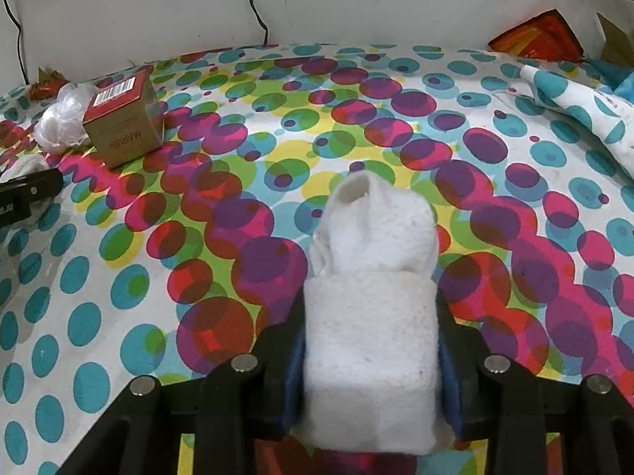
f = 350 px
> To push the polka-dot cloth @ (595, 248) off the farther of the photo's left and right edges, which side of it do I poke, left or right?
Right
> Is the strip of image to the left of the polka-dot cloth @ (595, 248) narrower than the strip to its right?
No
